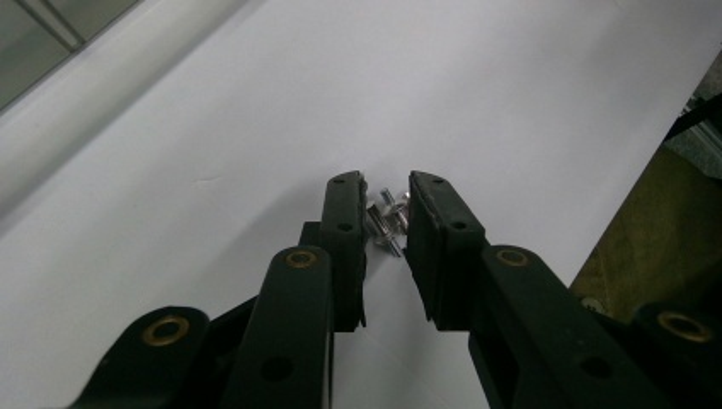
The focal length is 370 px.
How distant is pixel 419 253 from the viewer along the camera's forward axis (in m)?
0.09

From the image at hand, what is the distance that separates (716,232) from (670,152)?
5.9cm

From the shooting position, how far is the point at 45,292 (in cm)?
10.1

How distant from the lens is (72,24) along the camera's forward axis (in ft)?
0.33

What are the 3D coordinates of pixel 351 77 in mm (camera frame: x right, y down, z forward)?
(-3, -44, 128)

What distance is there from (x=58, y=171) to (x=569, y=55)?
184 mm

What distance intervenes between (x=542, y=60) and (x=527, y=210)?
0.06 m

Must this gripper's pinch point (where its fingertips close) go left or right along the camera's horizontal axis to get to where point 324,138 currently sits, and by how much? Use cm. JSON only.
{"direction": "left", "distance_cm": 2.2}

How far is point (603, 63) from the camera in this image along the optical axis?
0.15m

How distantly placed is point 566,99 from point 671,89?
54 mm

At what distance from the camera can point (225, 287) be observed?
11.1 cm

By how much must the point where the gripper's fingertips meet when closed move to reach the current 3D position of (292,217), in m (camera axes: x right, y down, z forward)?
(-0.032, 0.002, 0.006)

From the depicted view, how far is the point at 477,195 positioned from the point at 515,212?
1.6 cm

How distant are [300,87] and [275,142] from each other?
21 millimetres

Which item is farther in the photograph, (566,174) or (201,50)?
(566,174)

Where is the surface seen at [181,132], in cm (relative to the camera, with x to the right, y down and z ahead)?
(-5.6, -2.2, 11.4)

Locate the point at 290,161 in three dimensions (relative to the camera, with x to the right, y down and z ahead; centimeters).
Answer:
(-2.3, -1.4, 12.0)

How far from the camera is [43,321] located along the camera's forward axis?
100 millimetres

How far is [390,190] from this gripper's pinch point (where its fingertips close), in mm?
16

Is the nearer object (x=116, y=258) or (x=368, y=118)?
(x=116, y=258)

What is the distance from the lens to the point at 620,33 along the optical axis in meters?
0.16

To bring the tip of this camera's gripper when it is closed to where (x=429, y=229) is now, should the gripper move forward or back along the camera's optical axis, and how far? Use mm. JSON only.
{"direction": "back", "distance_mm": 29}

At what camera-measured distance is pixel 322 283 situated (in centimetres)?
6.3

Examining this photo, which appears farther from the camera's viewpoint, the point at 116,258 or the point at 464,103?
the point at 464,103

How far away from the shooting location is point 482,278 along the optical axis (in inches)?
2.79
